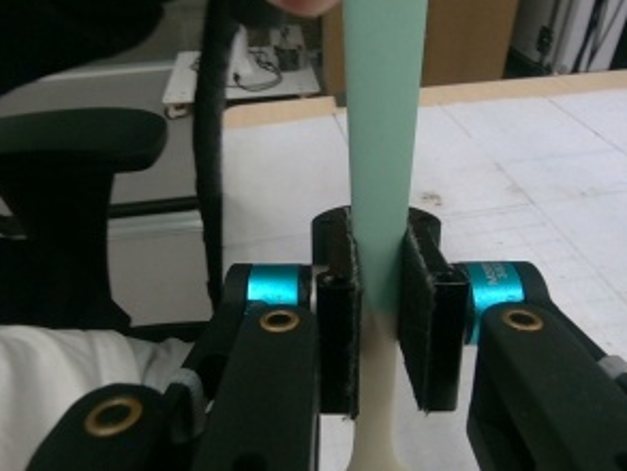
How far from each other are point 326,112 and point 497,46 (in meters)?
1.643

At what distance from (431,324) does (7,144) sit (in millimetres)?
403

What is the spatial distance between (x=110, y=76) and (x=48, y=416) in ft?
8.252

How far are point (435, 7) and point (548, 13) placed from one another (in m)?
0.605

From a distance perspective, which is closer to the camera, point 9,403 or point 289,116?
point 9,403

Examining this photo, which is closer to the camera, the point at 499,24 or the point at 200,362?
the point at 200,362

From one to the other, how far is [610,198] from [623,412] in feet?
1.271

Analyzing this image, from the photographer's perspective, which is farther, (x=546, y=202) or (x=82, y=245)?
(x=82, y=245)

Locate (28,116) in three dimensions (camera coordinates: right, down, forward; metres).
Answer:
(-0.248, -0.104, 0.406)

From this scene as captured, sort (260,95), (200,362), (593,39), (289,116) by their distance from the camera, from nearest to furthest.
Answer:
(200,362) < (289,116) < (593,39) < (260,95)

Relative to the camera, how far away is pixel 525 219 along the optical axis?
35.5 cm

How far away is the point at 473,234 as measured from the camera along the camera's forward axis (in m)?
0.343

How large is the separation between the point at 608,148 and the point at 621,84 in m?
0.226

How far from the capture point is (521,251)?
1.070 feet

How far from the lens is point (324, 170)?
1.381ft

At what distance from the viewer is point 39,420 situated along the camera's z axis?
260mm

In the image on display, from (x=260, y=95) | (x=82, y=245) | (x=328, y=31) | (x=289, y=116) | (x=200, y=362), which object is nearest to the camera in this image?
(x=200, y=362)

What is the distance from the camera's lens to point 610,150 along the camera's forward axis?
43.2 centimetres

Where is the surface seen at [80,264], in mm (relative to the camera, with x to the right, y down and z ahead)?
(-221, 27, 445)

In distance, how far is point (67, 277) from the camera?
408 mm

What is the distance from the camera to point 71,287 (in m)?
0.404

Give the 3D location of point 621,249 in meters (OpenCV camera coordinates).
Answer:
(0.219, 0.010, 0.324)

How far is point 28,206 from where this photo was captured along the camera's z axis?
40.4 cm
